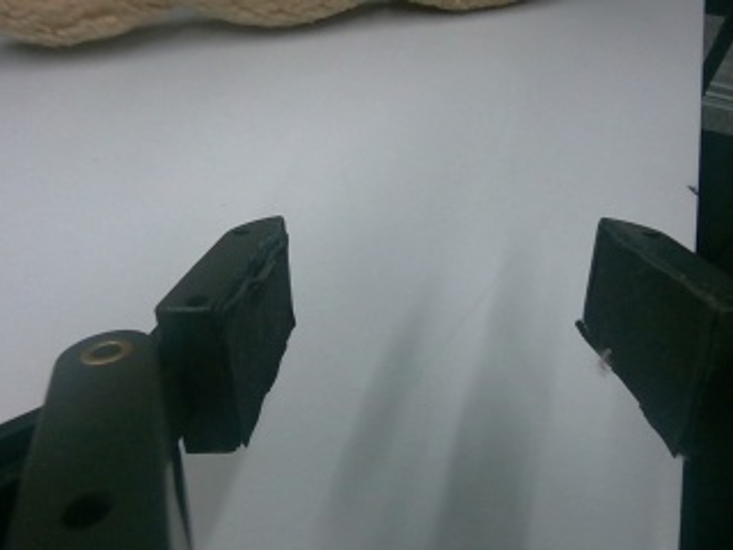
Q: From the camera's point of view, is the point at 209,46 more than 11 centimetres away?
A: Yes
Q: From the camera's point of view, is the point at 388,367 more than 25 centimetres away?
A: No
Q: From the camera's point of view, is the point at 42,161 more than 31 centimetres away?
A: No
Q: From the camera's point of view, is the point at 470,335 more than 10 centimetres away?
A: Yes
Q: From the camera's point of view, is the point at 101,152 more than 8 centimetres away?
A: Yes
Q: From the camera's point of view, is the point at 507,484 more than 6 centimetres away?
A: Yes
